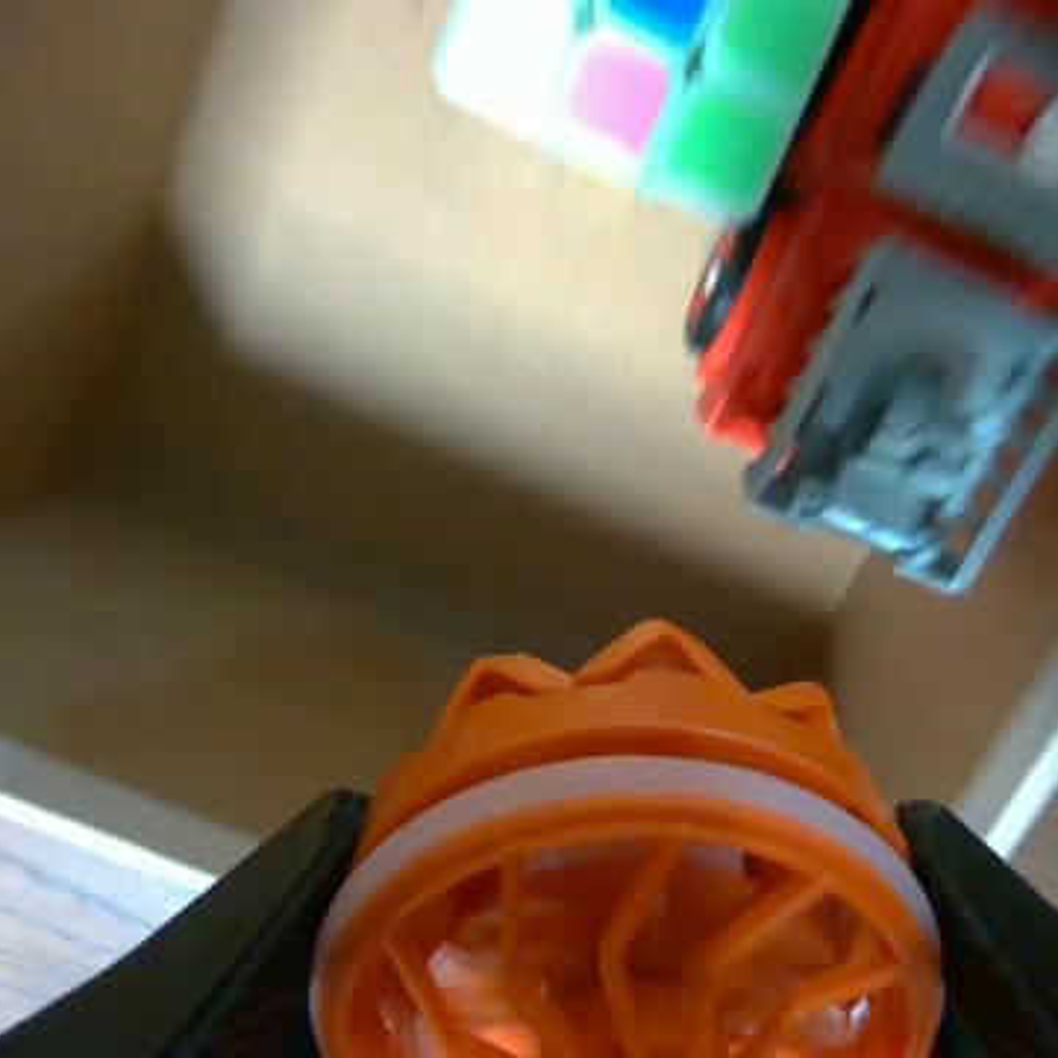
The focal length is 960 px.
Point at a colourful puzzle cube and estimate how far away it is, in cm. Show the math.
Location: (650, 86)
Edge pixels: (471, 110), (800, 110)
Size in pixels = 800 - 471 = 329 px
Real size: about 5.2 cm
Depth = focal length * real size / size in pixels = 960 * 5.2 / 329 = 15.2 cm
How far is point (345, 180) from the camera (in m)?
0.209
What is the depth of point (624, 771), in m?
0.071
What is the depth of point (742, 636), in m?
0.239
